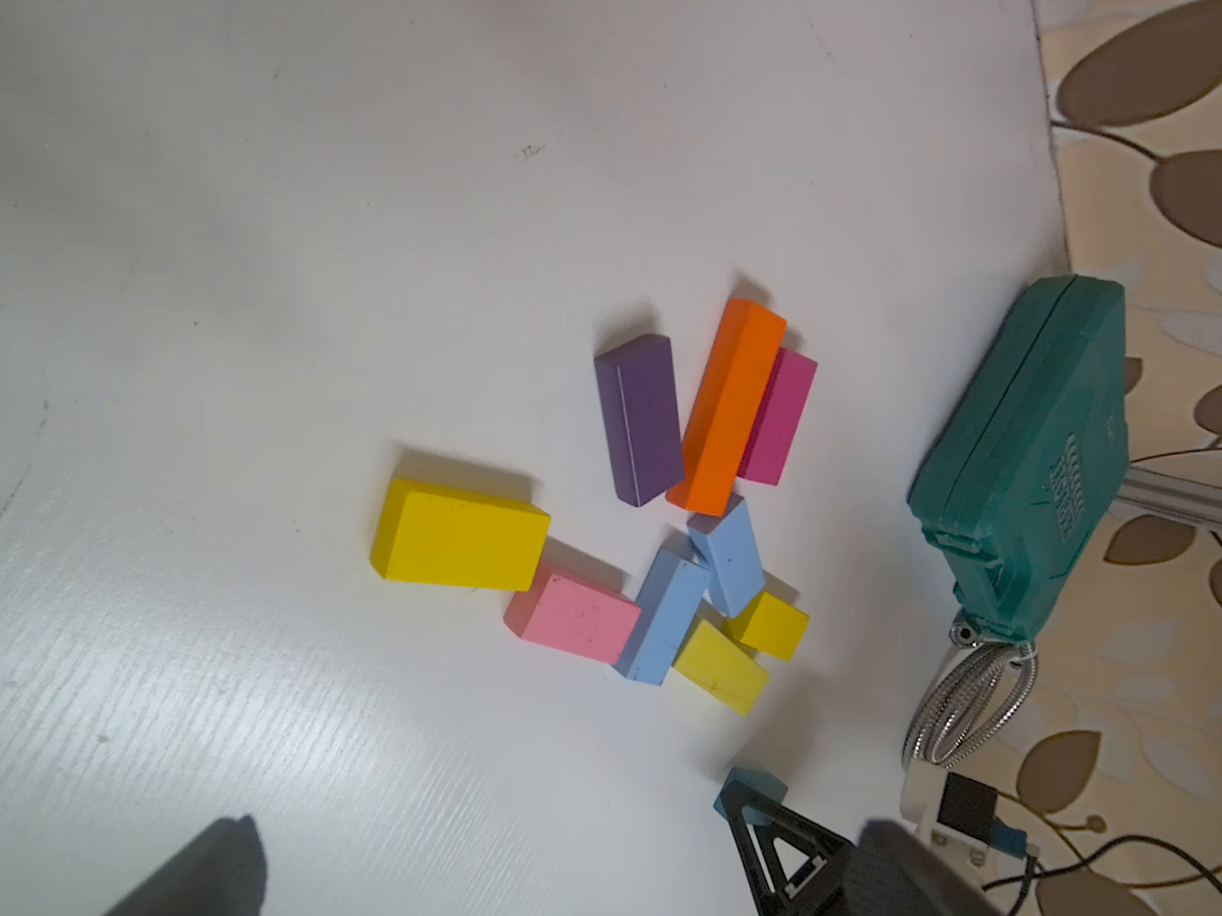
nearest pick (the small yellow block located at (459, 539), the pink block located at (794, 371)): the small yellow block
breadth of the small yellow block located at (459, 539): 1.2 in
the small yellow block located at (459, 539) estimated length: 2.4 in
